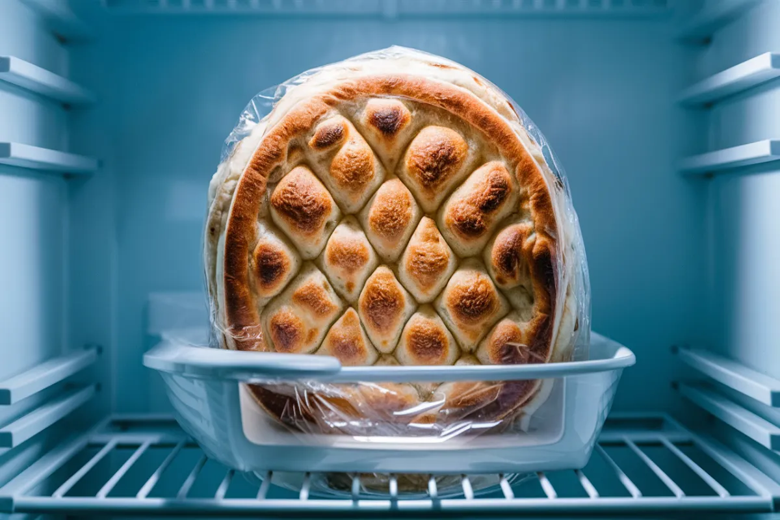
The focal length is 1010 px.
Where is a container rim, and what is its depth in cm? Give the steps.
Location: (335, 372)
Opposite edges: (143, 360), (631, 364)
Size in pixels = √((631 − 143)² + (364 − 360)²) = 488 px
Actual size ≈ 29.6 cm
Depth = focal length × actual size ÷ size in pixels = 1010 × 29.6 ÷ 488 = 61.3 cm
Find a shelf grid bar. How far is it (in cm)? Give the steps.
Location: (695, 468)
Opposite edges: (659, 437), (729, 496)
Size in pixels = √((729 − 659)² + (496 − 437)²) = 92 px
Actual size ≈ 6.4 cm
Depth = focal length × actual size ÷ size in pixels = 1010 × 6.4 ÷ 92 = 70.3 cm
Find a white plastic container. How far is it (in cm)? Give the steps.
Location: (292, 450)
Opposite edges: (175, 407), (604, 419)
Size in pixels = √((604 − 175)² + (419 − 407)²) = 429 px
Actual size ≈ 27.4 cm
Depth = focal length × actual size ÷ size in pixels = 1010 × 27.4 ÷ 429 = 64.5 cm
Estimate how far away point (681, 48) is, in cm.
86.1
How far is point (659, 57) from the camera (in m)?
0.861
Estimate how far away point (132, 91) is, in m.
0.860
